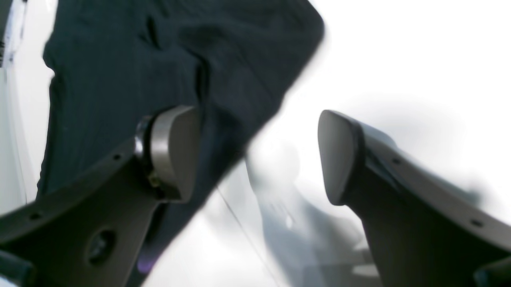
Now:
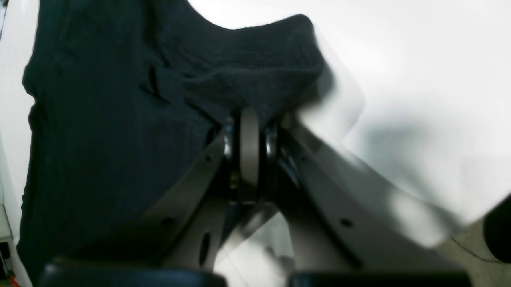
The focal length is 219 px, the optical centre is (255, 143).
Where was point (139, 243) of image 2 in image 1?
on the gripper
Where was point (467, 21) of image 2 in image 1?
out of view
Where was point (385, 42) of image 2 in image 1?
out of view
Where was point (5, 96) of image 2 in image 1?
[39, 102]
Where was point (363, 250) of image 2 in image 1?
on the gripper
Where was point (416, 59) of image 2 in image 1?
out of view
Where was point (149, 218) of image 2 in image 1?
on the gripper
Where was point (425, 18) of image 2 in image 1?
out of view
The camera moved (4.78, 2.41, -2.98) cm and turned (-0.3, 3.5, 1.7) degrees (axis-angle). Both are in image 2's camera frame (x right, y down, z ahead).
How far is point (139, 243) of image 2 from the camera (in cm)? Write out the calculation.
Same point in image 1: it moves with the camera, so can't triangulate
Estimated depth: about 4.9 cm
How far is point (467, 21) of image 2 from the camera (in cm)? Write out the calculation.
Same point in image 1: out of view, so can't triangulate
Estimated depth: about 8.9 cm
